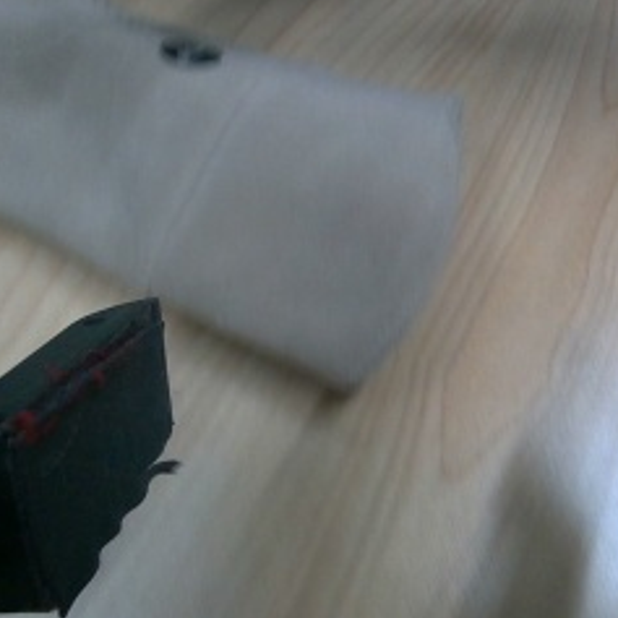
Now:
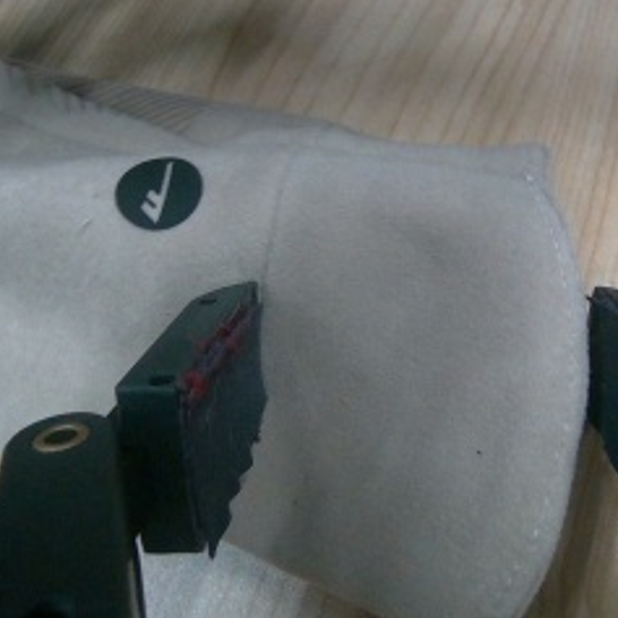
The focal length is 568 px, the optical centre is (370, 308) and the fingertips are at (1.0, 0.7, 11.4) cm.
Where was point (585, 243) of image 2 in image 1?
[471, 196]
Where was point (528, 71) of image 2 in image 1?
[472, 55]
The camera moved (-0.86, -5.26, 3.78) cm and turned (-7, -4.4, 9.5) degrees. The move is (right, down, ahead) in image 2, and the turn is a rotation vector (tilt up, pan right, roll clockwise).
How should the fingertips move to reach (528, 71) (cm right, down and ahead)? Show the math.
In image 1: (472, 55)
Lens distortion: small
Corrected for the turn = (472, 55) rotated by (7, 4.4, -9.5) degrees = (473, -56)
Parallax in y = -56 − 71 = -127 px
Pixels from centre = -56 − 308 = -364 px
Depth = (focal length × move down − pixels from centre × move ahead) ÷ parallax = (568 × (-5.26) − (-364) × 3.78) ÷ (-127) = (-2987.68 − (-1375.92)) ÷ (-127) = -1611.76 ÷ (-127) = 12.7 cm
Right of the camera = (x − centre x) × depth ÷ focal length = (528 − 370) × 12.7 ÷ 568 = 3.5 cm
Down from the camera = (y − centre y) × depth ÷ focal length = (71 − 308) × 12.7 ÷ 568 = -5.3 cm
From the fingertips = (right, down, depth) − fingertips = (3.5, -5.3, 12.7) − (1.0, 0.7, 11.4) = (2.5, -6.0, 1.3) cm
Between the fingers? no
